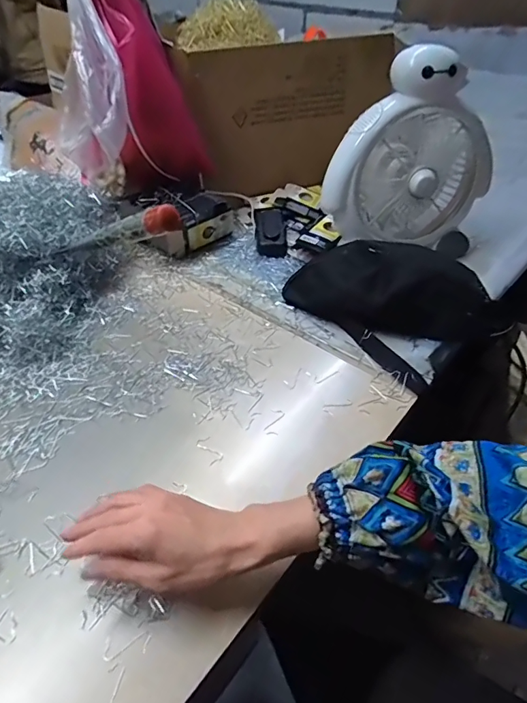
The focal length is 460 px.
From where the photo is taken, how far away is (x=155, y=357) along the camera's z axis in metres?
0.582

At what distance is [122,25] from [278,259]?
371 mm

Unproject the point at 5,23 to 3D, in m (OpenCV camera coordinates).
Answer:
(-1.238, -1.570, 2.184)

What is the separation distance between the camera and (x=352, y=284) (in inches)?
22.80

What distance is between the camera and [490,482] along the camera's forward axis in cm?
34.1

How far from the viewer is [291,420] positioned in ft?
1.673

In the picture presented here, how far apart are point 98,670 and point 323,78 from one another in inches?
33.07

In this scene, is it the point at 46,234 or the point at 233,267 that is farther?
the point at 233,267

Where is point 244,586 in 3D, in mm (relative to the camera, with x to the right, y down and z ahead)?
(-15, 194, 377)

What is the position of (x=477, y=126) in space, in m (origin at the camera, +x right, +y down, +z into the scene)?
(0.293, -0.308, 0.623)

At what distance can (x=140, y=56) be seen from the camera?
619 millimetres

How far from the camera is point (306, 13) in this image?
1.609 metres

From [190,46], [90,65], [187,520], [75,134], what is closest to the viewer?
[187,520]

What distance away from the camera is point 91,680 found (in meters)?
0.345

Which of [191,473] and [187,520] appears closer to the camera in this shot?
[187,520]

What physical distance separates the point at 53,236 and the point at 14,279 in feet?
0.246

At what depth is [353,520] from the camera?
344mm

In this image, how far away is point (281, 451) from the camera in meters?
0.482

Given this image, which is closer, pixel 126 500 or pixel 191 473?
pixel 126 500

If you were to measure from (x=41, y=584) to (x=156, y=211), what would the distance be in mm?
350

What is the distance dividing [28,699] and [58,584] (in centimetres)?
7.9

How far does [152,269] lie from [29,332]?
0.211 meters

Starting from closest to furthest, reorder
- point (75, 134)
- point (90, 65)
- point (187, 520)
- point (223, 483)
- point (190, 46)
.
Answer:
point (187, 520), point (223, 483), point (90, 65), point (75, 134), point (190, 46)
